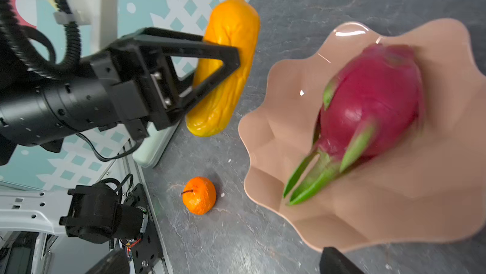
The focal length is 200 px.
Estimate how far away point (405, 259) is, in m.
0.197
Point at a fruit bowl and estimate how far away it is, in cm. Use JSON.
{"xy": [414, 195], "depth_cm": 18.4}
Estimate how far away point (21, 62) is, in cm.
15.2
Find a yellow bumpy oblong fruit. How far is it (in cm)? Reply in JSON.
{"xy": [234, 21], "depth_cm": 17.0}
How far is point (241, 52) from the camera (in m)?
0.178
